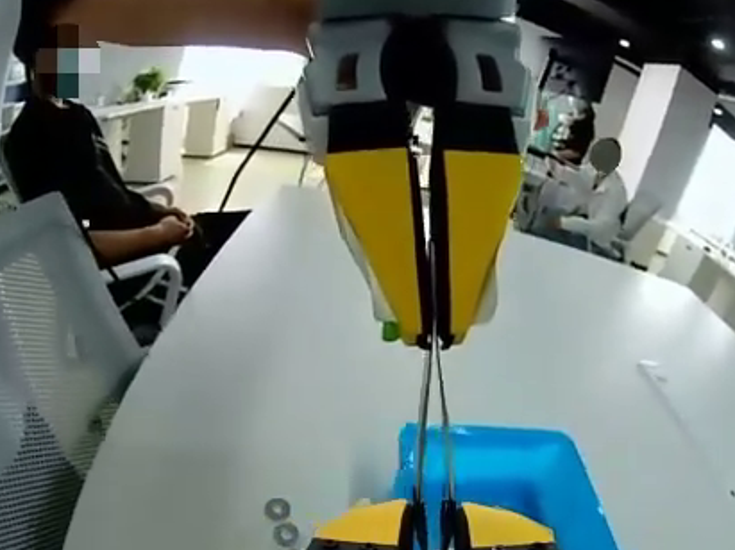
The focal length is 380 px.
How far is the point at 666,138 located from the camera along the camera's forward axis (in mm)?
2952

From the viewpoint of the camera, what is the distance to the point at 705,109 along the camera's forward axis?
8.829 ft

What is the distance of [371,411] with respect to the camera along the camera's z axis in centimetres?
28.2

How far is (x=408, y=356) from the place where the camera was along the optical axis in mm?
350

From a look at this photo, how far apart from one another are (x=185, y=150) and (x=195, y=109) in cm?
47.3

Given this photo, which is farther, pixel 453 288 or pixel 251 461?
pixel 251 461

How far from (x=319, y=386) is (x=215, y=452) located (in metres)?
0.10

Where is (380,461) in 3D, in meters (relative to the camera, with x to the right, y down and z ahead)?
(0.005, 0.128, 0.239)

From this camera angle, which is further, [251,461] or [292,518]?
[251,461]

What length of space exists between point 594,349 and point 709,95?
459.8cm

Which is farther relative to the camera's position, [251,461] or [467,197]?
[251,461]

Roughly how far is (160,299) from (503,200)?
0.86 m

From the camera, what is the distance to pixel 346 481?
0.727ft

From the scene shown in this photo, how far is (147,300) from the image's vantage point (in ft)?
2.57

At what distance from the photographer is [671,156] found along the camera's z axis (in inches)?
119.26

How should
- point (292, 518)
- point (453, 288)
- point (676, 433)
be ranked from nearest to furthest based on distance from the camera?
1. point (453, 288)
2. point (292, 518)
3. point (676, 433)

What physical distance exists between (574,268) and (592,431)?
48.8 centimetres

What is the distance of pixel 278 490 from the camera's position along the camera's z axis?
207 mm

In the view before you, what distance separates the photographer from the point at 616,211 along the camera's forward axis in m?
1.90

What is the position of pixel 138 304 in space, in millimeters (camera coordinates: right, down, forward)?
(-545, 45, 778)

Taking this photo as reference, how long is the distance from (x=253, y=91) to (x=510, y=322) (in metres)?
4.53

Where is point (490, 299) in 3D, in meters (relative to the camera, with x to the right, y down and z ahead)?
(0.029, 0.005, 0.087)

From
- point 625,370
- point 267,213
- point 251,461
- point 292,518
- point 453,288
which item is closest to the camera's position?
point 453,288
